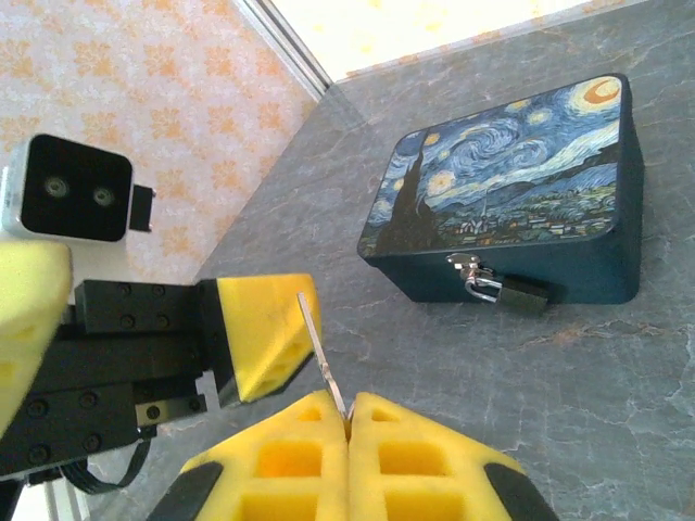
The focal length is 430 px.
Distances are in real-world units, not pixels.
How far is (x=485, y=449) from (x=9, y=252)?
0.107 m

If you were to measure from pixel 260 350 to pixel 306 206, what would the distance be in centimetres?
40.4

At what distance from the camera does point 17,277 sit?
0.093 meters

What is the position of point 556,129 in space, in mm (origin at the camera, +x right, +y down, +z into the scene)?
(129, -80, 265)

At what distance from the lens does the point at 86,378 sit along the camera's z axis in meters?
0.158

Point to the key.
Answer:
(316,342)

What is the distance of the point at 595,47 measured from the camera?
399 mm

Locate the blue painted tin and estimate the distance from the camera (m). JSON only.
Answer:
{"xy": [510, 197], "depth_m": 0.257}

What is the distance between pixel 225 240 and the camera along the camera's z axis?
66.2cm

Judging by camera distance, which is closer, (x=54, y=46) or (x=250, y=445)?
(x=250, y=445)

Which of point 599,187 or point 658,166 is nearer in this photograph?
point 599,187

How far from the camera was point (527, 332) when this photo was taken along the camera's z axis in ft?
0.927

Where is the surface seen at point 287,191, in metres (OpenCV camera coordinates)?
(-0.096, -0.097, 0.628)

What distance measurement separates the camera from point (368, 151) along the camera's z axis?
21.56 inches

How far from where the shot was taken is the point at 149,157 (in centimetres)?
66.3

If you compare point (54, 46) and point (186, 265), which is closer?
point (54, 46)

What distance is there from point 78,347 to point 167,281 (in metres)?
0.581

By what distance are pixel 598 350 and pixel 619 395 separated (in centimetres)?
2.8

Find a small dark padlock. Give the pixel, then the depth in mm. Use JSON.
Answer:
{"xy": [514, 291], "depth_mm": 265}

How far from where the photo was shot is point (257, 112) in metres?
0.767
